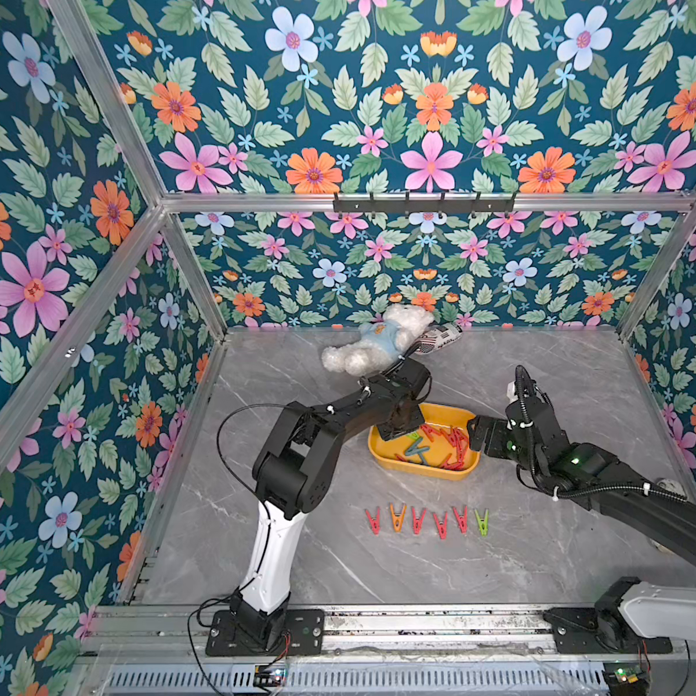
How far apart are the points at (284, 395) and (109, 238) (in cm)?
49.4
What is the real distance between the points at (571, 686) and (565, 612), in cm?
10.7
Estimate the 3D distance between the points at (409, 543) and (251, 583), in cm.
32.8
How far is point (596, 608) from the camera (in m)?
0.688
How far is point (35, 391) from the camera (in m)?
0.615
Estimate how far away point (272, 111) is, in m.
0.812
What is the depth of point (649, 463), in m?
0.969
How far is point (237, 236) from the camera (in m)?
1.030
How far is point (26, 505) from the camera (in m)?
0.650
